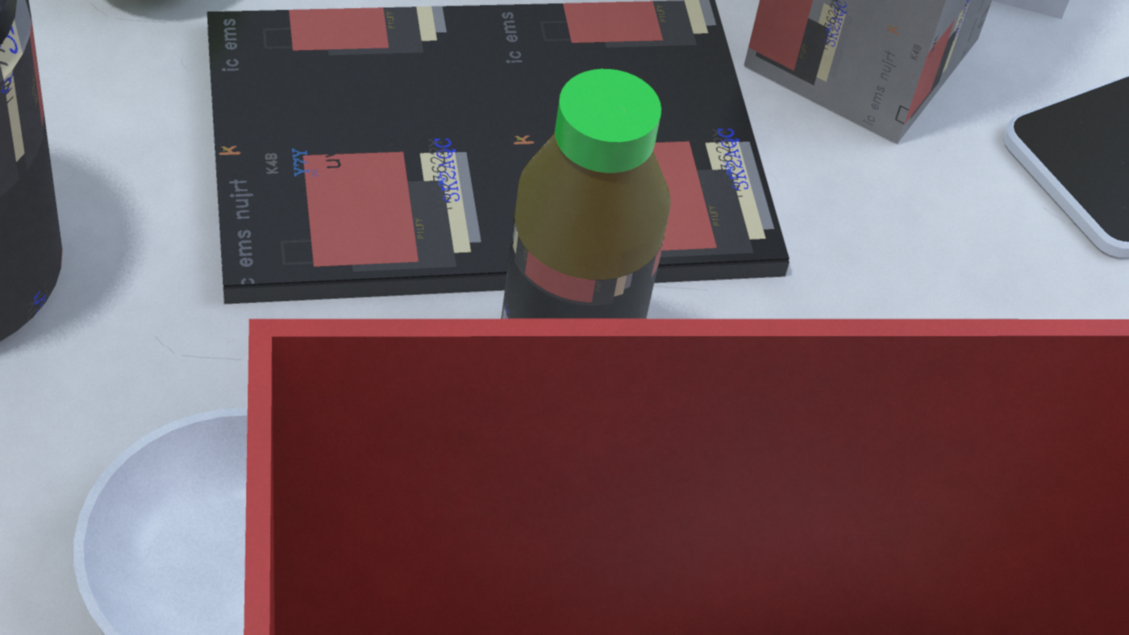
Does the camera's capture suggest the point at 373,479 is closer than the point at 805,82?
Yes

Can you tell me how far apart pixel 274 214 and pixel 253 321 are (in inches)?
11.90

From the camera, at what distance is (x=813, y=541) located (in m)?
0.48

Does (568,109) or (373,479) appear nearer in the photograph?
(373,479)

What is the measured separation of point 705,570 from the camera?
19.30 inches

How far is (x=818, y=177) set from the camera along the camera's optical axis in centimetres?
75.7

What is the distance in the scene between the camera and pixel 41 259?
0.66m

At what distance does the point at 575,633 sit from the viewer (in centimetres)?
50.9

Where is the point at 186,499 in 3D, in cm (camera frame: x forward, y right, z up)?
(63.0, -11.9, -5.7)

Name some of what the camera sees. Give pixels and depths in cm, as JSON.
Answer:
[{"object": "book", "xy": [449, 136], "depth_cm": 73.7}]

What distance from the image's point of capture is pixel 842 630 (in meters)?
0.52

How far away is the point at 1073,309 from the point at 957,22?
0.386 feet

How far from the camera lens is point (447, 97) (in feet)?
2.46

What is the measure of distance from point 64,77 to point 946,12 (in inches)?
12.82

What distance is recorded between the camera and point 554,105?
75.3 cm

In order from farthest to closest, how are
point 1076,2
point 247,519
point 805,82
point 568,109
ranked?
point 1076,2, point 805,82, point 568,109, point 247,519

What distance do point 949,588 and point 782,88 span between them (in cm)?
32.0

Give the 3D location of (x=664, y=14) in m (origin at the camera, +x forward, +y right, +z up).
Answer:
(0.791, 0.039, 0.120)
